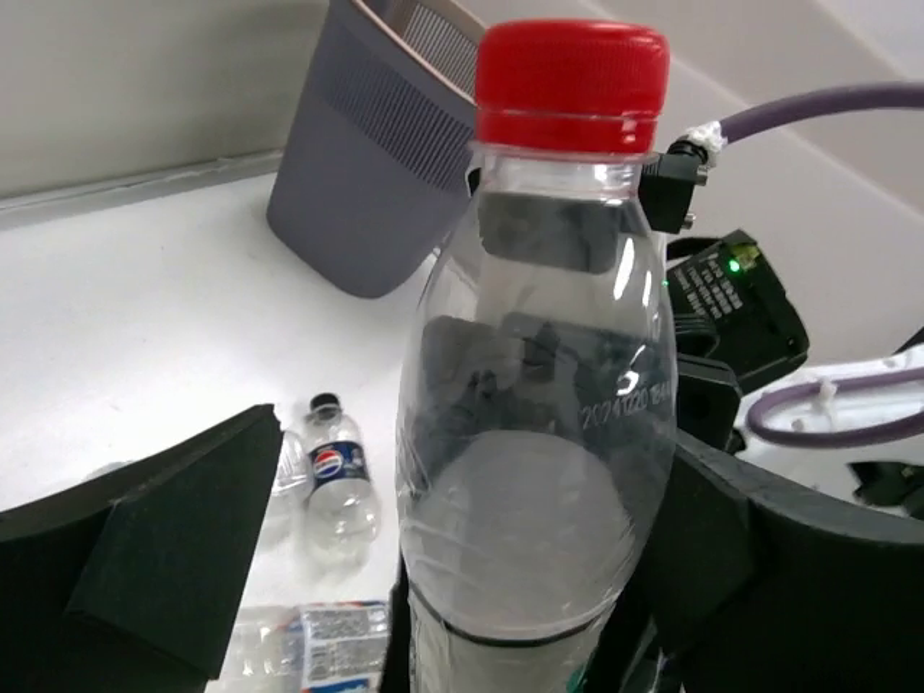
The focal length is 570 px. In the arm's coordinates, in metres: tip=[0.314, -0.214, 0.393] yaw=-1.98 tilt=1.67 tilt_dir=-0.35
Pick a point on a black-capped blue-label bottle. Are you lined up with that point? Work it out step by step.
Black-capped blue-label bottle: at (340, 468)
Going straight down, the gripper lands: below the image
Offset right in the image ≈ 0.060 m
Offset up in the image ≈ 0.194 m
Image right, in the arm's axes = (cos(yaw), sin(yaw)) = (cos(-1.98), sin(-1.98)) = (-0.398, -0.917)
Image up, in the arm's axes = (-sin(yaw), cos(yaw)) = (0.917, -0.398)
Move = offset right * image right + offset up * image up = 0.060 * (-0.398, -0.917) + 0.194 * (0.917, -0.398) = (0.154, -0.132) m
Target = tip + move = (0.314, -0.214) + (0.154, -0.132) = (0.468, -0.346) m
Length of the move = sqrt(0.154^2 + (-0.132)^2) = 0.203 m
Lined up (within 0.02 m)? 0.203 >= 0.02, so no
